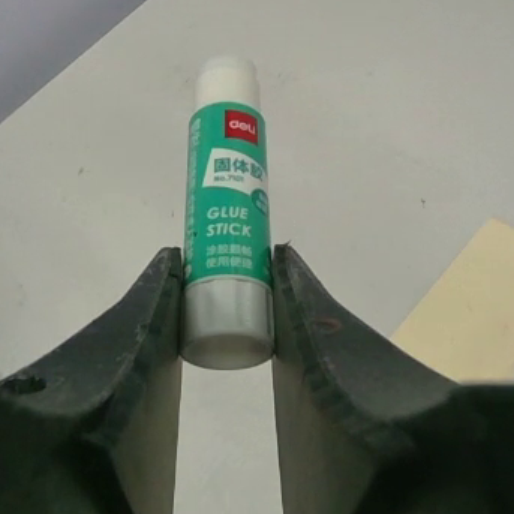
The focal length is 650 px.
Could you tell me the width of the glue stick (centimeters)? Roughly is fine. Just the number.
=> 2
Check whether the width of the green label is under 3 cm.
=> Yes.
What is the true 3D distance from the green label located at (227,189) to the glue stick located at (227,324) (centimeters)? Roughly is fine. Just the number.
=> 3
Along the viewing direction, how far away is the glue stick (centimeters)? Roughly is fine. Just the number.
=> 12
